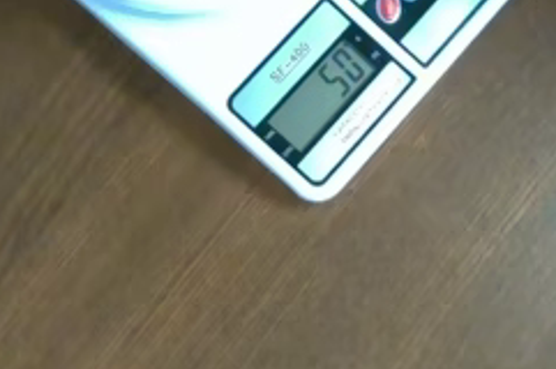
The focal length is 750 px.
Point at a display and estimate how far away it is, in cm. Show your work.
Pixel: (344, 72)
Opposite edges: (282, 137), (361, 53)
Size in pixels = √((361 − 282)² + (137 − 53)²) = 115 px
True size ≈ 5.2 cm
Distance from the camera = focal length × true size ÷ size in pixels = 750 × 5.2 ÷ 115 = 33.9 cm
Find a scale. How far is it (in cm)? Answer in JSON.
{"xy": [303, 31], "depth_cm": 33.2}
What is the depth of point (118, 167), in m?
0.34
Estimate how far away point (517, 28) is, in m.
0.36
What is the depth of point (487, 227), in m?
0.34
